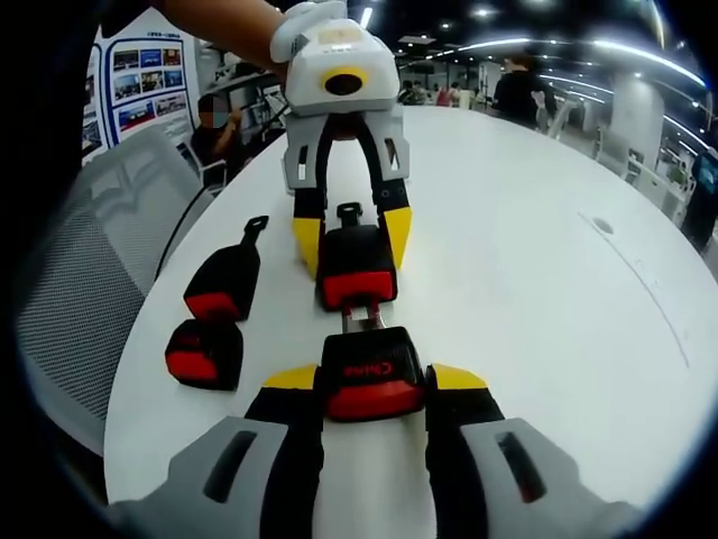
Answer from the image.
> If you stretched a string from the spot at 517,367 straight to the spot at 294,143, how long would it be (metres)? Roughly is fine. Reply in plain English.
The distance of the spot at 517,367 from the spot at 294,143 is about 0.21 metres.
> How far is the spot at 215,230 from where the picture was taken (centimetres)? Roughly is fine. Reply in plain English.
The estimated depth of the spot at 215,230 from the camera is 27 centimetres.
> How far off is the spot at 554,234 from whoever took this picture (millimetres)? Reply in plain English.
The spot at 554,234 sits 209 millimetres from the camera.
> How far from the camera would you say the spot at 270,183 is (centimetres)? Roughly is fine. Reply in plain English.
Looking through the camera, the spot at 270,183 is about 36 centimetres away.
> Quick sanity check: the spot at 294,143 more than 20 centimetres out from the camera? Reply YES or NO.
NO
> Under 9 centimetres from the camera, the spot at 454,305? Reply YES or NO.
NO
